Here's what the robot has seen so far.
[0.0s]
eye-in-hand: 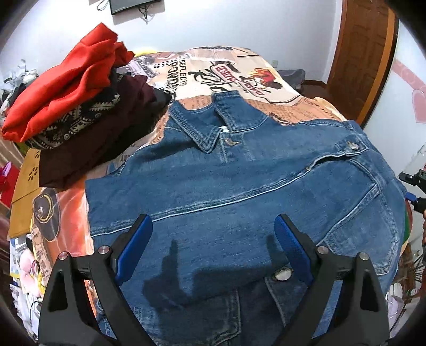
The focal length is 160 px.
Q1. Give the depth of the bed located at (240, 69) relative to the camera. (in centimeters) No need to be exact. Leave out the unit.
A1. 53

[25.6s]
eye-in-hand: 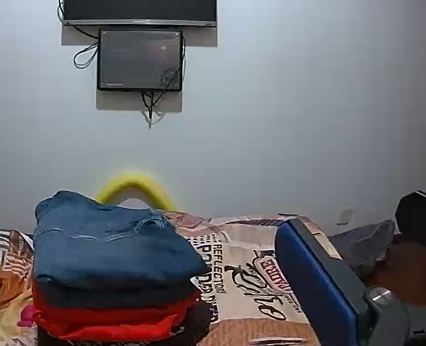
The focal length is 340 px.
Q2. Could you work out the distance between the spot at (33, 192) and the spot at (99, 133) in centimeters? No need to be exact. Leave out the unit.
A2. 48

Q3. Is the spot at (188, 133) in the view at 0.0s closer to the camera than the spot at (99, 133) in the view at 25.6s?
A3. Yes.

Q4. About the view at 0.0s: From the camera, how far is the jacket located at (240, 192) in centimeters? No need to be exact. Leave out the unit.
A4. 21

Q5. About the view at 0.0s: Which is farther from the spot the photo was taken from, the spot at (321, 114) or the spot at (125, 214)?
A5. spot at (321, 114)

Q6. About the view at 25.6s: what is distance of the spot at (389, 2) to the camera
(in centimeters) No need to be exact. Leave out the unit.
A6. 172

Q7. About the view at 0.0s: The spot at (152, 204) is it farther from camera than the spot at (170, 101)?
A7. No.

